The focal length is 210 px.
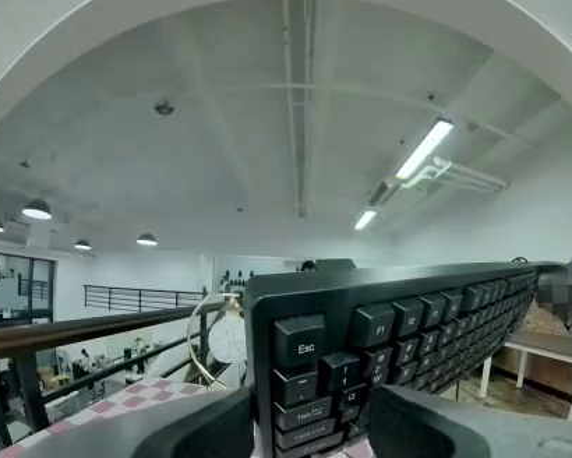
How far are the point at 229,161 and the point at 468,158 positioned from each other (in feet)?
13.81

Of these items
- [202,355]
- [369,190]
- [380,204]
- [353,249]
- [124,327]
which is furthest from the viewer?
[353,249]

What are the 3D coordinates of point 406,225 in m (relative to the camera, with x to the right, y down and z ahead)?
(3.360, -0.216, 5.445)

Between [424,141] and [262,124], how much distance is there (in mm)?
2368

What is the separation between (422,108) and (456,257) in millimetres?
2750

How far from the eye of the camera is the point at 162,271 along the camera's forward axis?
6414mm

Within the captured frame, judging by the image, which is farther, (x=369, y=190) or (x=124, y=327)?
(x=369, y=190)

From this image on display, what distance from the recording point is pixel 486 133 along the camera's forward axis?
6.865 ft

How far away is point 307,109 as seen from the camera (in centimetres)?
276.6

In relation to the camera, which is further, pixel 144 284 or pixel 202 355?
pixel 144 284

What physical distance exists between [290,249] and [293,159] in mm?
2809

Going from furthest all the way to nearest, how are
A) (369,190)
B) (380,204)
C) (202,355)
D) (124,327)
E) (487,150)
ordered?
(369,190), (380,204), (487,150), (202,355), (124,327)

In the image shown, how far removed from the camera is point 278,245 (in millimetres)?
6107

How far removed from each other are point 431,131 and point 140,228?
779.6cm

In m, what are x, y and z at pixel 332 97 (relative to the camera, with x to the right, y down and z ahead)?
(0.545, -1.726, 2.605)

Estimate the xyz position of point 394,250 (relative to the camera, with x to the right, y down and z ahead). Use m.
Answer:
(3.266, 0.560, 5.908)

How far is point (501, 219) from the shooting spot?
2324 mm

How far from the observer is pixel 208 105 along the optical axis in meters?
2.99

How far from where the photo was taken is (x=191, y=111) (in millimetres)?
3072

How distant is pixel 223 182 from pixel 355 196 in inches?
121.20

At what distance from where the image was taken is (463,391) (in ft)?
4.91

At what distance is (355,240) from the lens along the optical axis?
599.5 centimetres

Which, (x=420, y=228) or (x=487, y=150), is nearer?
(x=487, y=150)
